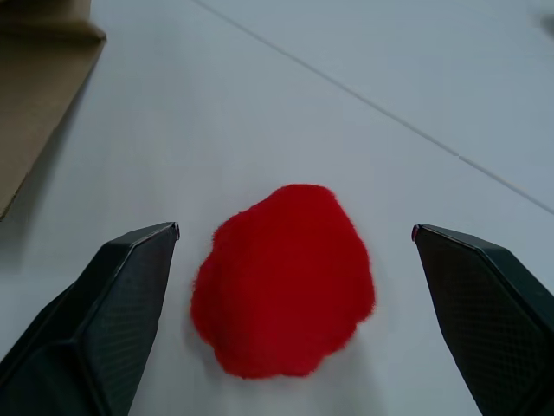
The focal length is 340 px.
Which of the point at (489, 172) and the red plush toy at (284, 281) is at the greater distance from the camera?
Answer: point at (489, 172)
